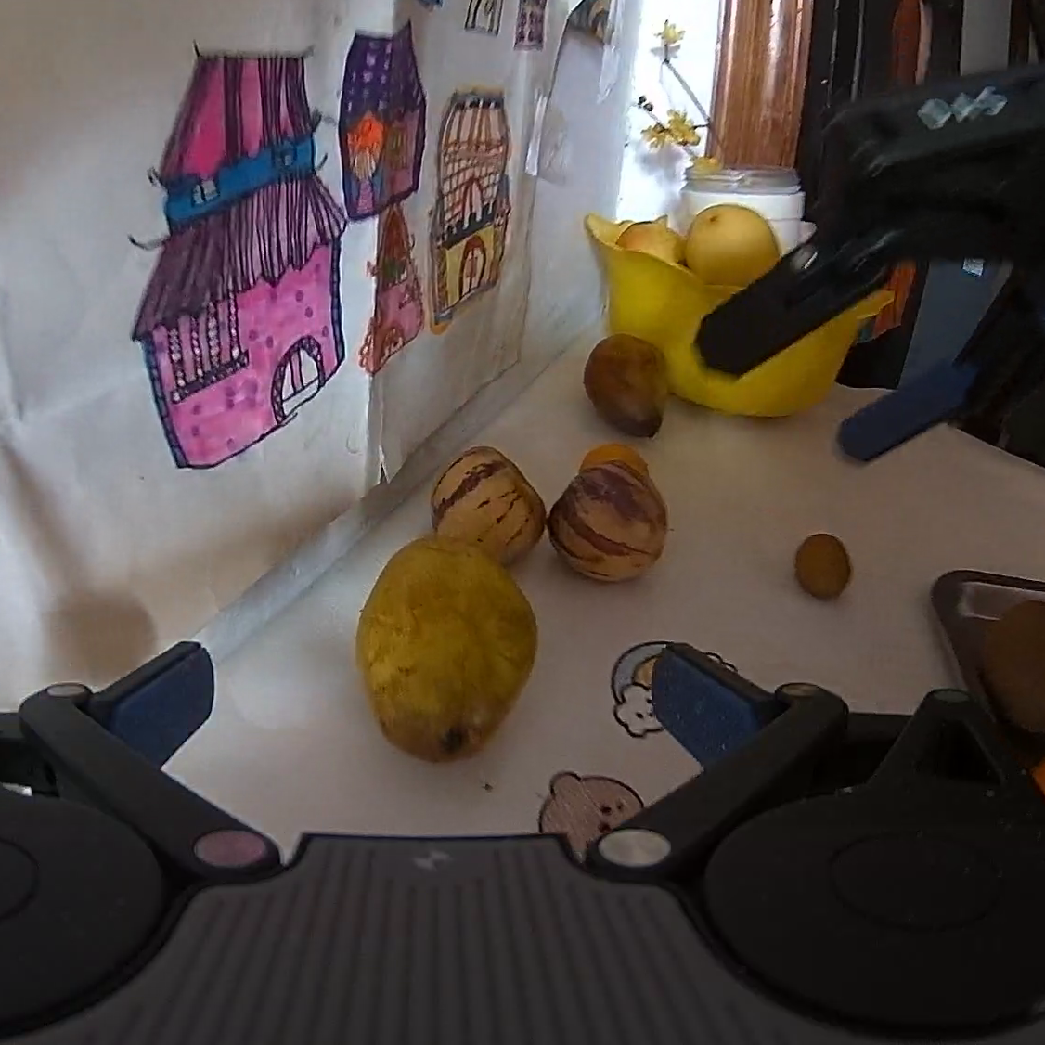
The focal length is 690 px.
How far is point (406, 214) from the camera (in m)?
0.23
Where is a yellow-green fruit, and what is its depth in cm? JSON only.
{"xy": [445, 645], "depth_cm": 17.7}
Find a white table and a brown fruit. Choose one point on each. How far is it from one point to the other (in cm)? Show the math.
White table: at (936, 488), depth ≈ 36.7 cm
Brown fruit: at (625, 384), depth ≈ 37.4 cm
Offset in the image plane ≈ 23.3 cm
Depth offset = 37.4 − 36.7 = 0.7 cm
Distance = √(offset in the image plane² + depth offset²) = √(23.3² + 0.7²) = 23.3 cm
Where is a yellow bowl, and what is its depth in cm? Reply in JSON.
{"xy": [769, 390], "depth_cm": 39.2}
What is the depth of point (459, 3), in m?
0.22
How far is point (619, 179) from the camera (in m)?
0.47
